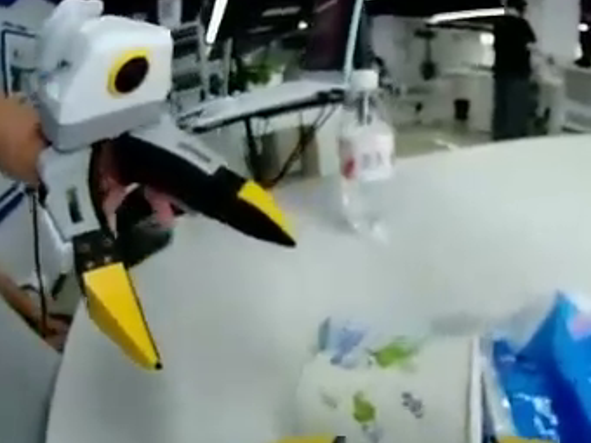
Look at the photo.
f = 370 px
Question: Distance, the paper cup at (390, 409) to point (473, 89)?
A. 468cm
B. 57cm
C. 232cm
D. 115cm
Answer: A

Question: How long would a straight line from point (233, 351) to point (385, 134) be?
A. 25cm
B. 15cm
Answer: A

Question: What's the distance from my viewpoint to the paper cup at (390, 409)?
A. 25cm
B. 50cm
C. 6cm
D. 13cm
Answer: D

